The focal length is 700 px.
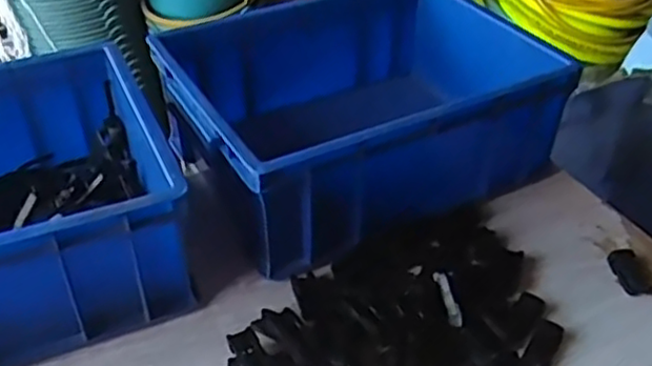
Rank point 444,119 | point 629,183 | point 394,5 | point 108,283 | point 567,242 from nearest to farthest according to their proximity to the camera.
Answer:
point 108,283 → point 444,119 → point 567,242 → point 394,5 → point 629,183

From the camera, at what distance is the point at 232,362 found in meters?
0.520

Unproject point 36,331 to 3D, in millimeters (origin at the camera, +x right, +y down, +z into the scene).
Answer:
(-216, 111, 520)

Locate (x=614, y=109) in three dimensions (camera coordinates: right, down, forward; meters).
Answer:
(0.400, -0.101, 0.976)

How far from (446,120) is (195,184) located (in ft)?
0.886

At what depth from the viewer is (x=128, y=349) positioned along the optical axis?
552 millimetres

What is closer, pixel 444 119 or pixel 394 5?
pixel 444 119

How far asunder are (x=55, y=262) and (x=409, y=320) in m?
0.264

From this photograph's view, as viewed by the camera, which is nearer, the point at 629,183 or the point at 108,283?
the point at 108,283

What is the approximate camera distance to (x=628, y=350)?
1.791 ft

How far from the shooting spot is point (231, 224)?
2.174ft

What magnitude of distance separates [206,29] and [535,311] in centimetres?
41.0

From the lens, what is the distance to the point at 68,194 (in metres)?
0.607

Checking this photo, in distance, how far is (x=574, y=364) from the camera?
21.13 inches

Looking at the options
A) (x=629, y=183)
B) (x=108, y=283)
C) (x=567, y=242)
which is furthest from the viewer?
(x=629, y=183)

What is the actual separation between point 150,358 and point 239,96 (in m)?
0.323

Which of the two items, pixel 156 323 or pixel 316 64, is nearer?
pixel 156 323

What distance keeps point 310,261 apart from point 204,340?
112 millimetres

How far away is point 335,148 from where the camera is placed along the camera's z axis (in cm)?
53.2

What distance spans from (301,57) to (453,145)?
23.0 centimetres

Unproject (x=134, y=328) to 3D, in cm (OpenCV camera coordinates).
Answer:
(-15.5, 11.8, 56.5)

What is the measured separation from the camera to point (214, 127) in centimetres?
57.5

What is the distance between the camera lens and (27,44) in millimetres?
1564
